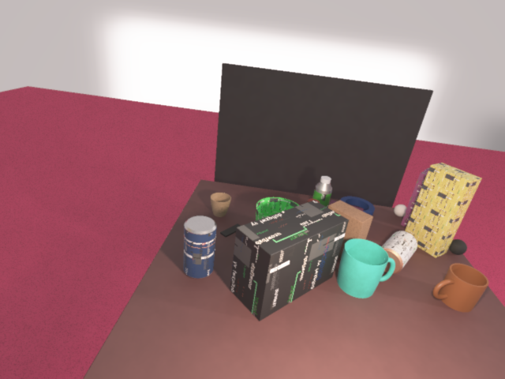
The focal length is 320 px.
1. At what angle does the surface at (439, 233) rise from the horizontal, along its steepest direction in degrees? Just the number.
90
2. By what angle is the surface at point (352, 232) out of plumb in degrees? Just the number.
0
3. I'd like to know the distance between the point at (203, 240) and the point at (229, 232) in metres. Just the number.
0.210
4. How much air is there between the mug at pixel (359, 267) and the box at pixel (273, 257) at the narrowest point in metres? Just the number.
0.006
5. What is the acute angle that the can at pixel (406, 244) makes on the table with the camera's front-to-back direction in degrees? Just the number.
38
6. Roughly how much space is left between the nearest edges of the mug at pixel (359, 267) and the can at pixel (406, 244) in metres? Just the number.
0.045
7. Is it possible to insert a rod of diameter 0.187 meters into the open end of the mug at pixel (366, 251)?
no
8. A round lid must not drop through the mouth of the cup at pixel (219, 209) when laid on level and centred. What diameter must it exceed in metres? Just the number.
0.056
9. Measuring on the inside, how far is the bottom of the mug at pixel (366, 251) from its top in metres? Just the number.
0.092
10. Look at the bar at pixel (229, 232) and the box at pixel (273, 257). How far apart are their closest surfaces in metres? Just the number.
0.157
